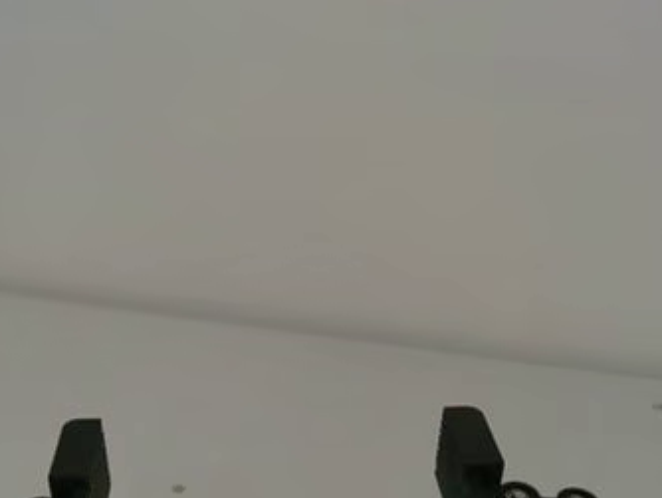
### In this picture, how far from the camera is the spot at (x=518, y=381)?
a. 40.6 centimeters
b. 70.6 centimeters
a. 40.6 centimeters

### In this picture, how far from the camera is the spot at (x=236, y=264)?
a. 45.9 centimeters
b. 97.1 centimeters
a. 45.9 centimeters

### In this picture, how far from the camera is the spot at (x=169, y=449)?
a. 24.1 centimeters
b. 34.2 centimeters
b. 34.2 centimeters

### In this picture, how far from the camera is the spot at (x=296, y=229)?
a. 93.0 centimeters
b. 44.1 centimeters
b. 44.1 centimeters

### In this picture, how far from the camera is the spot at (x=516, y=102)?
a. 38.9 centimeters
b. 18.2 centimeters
a. 38.9 centimeters

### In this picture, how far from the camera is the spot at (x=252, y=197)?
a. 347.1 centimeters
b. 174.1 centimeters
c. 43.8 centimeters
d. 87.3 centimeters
c. 43.8 centimeters

